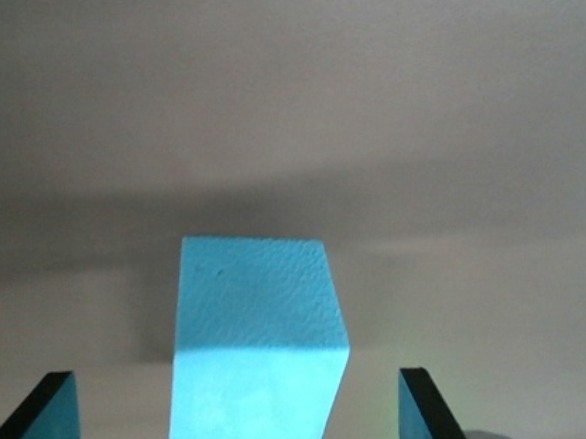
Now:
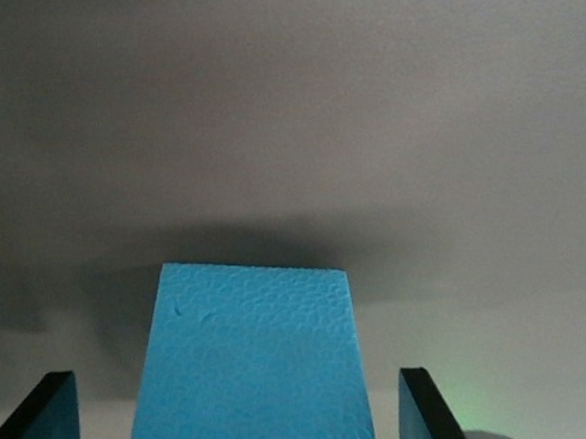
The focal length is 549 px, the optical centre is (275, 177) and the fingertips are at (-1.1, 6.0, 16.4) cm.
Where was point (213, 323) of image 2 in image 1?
[225, 276]
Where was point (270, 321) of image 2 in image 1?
[268, 273]
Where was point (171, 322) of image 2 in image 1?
[193, 276]
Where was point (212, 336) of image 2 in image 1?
[225, 284]
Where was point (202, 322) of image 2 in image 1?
[217, 275]
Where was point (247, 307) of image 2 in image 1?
[250, 264]
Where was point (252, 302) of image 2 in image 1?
[253, 262]
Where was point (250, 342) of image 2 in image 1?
[254, 287]
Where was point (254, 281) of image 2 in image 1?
[254, 248]
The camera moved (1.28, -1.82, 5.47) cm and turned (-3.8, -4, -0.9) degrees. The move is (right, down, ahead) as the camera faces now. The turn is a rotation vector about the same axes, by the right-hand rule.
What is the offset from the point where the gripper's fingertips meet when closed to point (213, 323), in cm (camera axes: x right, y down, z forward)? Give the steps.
Match in image 1: (225, 276)
Lens distortion: small
Corrected for the turn = (225, 276) rotated by (3.8, 4, 0.9) degrees = (263, 238)
Disparity in y = 238 − 323 = -85 px
Pixels from centre = 238 − 177 = 61 px
Depth = (focal length × move down − pixels from centre × move ahead) / disparity = (549 × (-1.82) − 61 × 5.47) / (-85) = (-999.18 − 333.67) / (-85) = -1332.85 / (-85) = 15.7 cm
Right of the camera = (x − centre x) × depth / focal length = (213 − 275) × 15.7 / 549 = -1.8 cm
Down from the camera = (y − centre y) × depth / focal length = (323 − 177) × 15.7 / 549 = 4.2 cm
From the fingertips = (right, down, depth) − fingertips = (-1.8, 4.2, 15.7) − (-1.1, 6.0, 16.4) = (-0.7, -1.8, -0.7) cm
Is that point where the fingertips would close? no
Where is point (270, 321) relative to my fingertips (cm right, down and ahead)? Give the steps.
Match in image 1: (268, 273)
Lens distortion: small
Corrected for the turn = (268, 273) rotated by (3.8, 4, 0.9) degrees = (305, 236)
Disparity in y = 236 − 321 = -85 px
Pixels from centre = 236 − 177 = 59 px
Depth = (focal length × move down − pixels from centre × move ahead) / disparity = (549 × (-1.82) − 59 × 5.47) / (-85) = (-999.18 − 322.73) / (-85) = -1321.91 / (-85) = 15.6 cm
Right of the camera = (x − centre x) × depth / focal length = (270 − 275) × 15.6 / 549 = -0.1 cm
Down from the camera = (y − centre y) × depth / focal length = (321 − 177) × 15.6 / 549 = 4.1 cm
From the fingertips = (right, down, depth) − fingertips = (-0.1, 4.1, 15.6) − (-1.1, 6.0, 16.4) = (1.0, -1.9, -0.8) cm
Is that point where the fingertips would close? no
